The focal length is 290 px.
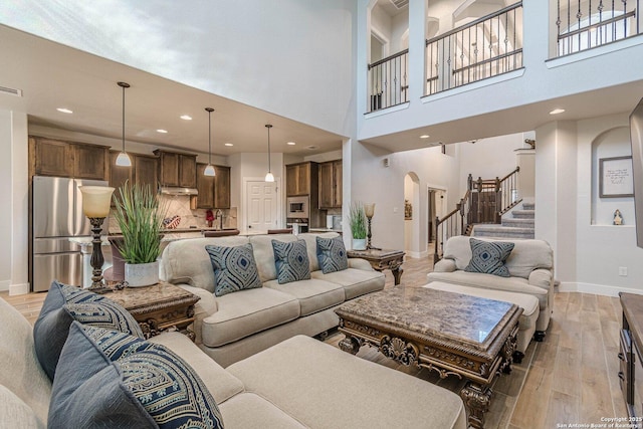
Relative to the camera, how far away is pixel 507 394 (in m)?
1.92

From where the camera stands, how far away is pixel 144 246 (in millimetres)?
2035

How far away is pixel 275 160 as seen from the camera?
7.09 m

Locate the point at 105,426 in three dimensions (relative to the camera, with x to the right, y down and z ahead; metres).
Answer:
(-0.37, 0.37, 0.51)

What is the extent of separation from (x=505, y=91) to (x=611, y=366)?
3268 millimetres

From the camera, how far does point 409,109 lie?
4824 mm

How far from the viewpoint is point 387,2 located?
6367 millimetres

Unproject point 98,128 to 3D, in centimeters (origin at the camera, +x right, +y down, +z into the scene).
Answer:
(-380, -147, 500)

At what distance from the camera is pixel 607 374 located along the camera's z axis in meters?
2.12

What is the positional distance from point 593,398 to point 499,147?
359 inches

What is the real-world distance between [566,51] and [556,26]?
330 cm

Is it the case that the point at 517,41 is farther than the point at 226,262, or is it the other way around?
the point at 517,41

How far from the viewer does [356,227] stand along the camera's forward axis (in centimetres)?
400

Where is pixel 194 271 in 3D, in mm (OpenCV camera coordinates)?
(-1066, 480, 2455)

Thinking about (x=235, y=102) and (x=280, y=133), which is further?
(x=280, y=133)

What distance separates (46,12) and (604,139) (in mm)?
6734

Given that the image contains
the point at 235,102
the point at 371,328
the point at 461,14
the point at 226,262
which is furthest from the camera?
the point at 461,14

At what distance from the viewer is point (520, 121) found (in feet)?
14.5

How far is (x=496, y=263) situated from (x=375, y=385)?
8.42ft

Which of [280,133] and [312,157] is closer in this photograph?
[280,133]

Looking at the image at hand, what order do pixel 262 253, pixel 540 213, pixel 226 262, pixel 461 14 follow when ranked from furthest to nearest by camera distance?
1. pixel 461 14
2. pixel 540 213
3. pixel 262 253
4. pixel 226 262

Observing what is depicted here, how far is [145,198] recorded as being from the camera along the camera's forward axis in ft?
7.02

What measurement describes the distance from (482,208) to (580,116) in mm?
3525
